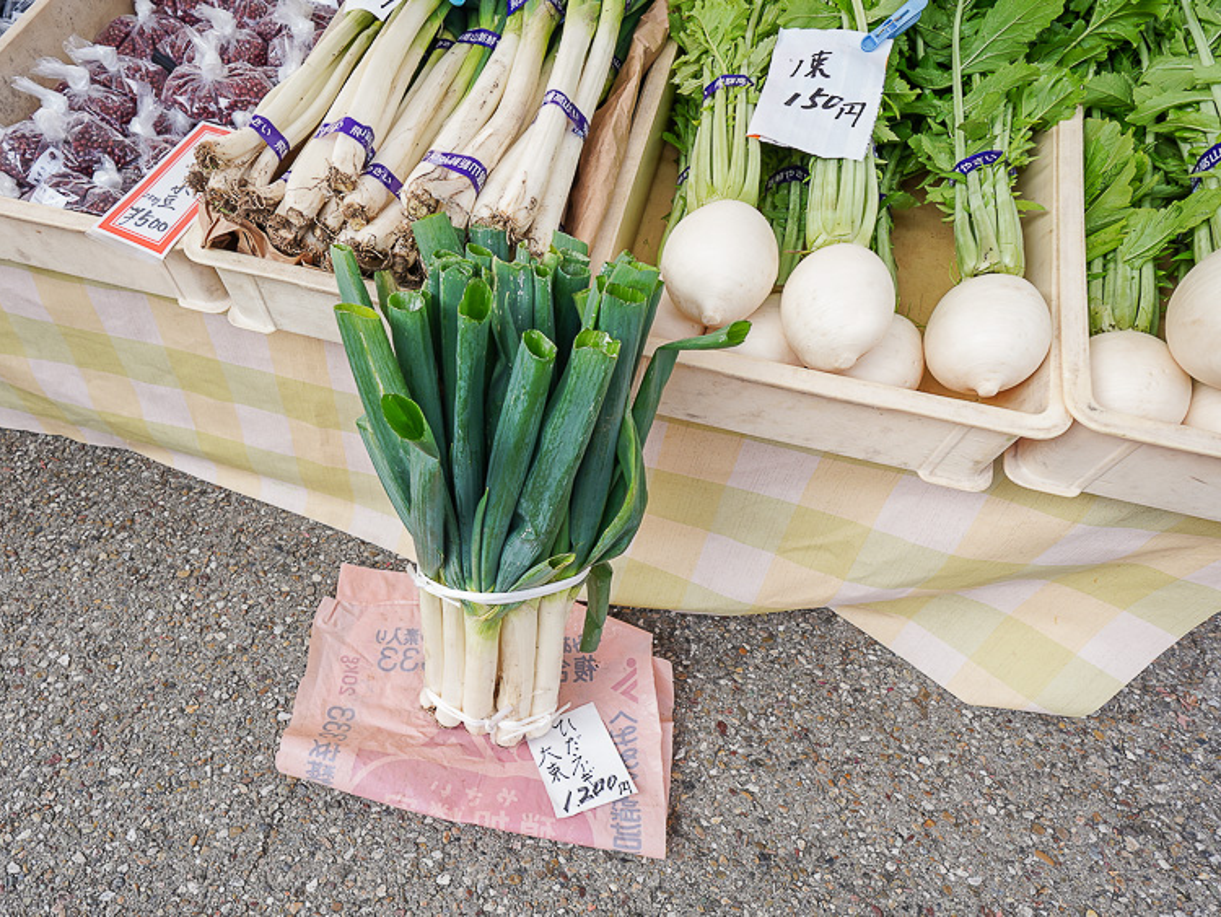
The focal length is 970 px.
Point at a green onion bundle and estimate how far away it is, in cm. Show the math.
Location: (508, 448)
Edge pixels: (503, 233), (508, 741)
Size in pixels = √((508 - 503)² + (741 - 233)²) = 508 px
Real size ≈ 38.1 cm
Depth = focal length × real size / size in pixels = 970 × 38.1 / 508 = 72.8 cm
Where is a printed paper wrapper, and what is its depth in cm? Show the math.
Location: (459, 764)
Edge pixels: (300, 686), (668, 771)
Size in pixels = √((668 - 300)² + (771 - 686)²) = 378 px
Real size ≈ 40.6 cm
Depth = focal length × real size / size in pixels = 970 × 40.6 / 378 = 104.2 cm
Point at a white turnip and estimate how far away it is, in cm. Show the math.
Location: (987, 334)
Edge pixels: (932, 377), (1041, 295)
Size in pixels = √((1041 - 932)² + (377 - 295)²) = 136 px
Real size ≈ 11.6 cm
Depth = focal length × real size / size in pixels = 970 × 11.6 / 136 = 82.7 cm
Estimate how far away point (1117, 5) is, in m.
0.949
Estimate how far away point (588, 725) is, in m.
1.030
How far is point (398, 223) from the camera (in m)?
0.845
